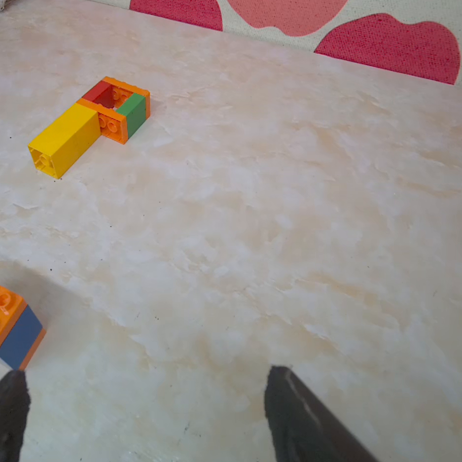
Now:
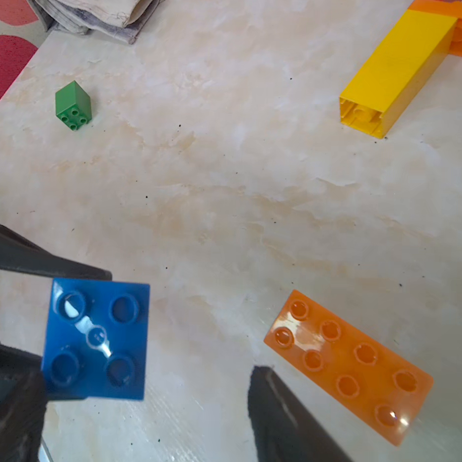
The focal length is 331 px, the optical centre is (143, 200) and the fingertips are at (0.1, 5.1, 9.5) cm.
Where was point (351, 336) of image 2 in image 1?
out of view
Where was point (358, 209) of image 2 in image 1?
[35, 223]
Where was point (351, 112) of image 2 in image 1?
[39, 159]
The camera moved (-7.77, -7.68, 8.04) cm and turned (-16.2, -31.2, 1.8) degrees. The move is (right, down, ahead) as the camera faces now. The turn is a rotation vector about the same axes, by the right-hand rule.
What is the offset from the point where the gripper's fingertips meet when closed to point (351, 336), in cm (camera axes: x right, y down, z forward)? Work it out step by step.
Same point in image 1: out of view, so can't triangulate
Depth ≈ 16.1 cm
Right of the camera ≈ 10.1 cm
Down from the camera ≈ 6.1 cm
Offset = (right, down, depth) − fingertips = (10.1, 6.1, 16.1) − (0.1, 5.1, 9.5) = (10.0, 1.0, 6.6) cm
Between the fingers? no
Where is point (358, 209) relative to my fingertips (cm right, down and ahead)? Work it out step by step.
Same point in image 1: (35, 223)
Lens distortion: small
With the camera's turn undone = (35, 223) rotated by (16.2, 31.2, -1.8) degrees = (220, 127)
Disparity in x = 220 − 358 = -138 px
Pixels from centre = 220 − 143 = 77 px
Depth = (focal length × move right − pixels from centre × move ahead) / disparity = (331 × (-7.77) − 77 × 8.04) / (-138) = (-2571.87 − 619.08) / (-138) = -3190.95 / (-138) = 23.1 cm
Right of the camera = (x − centre x) × depth / focal length = (358 − 143) × 23.1 / 331 = 15.0 cm
Down from the camera = (y − centre y) × depth / focal length = (209 − 200) × 23.1 / 331 = 0.6 cm
Offset = (right, down, depth) − fingertips = (15.0, 0.6, 23.1) − (0.1, 5.1, 9.5) = (14.9, -4.5, 13.6) cm
Between the fingers? no
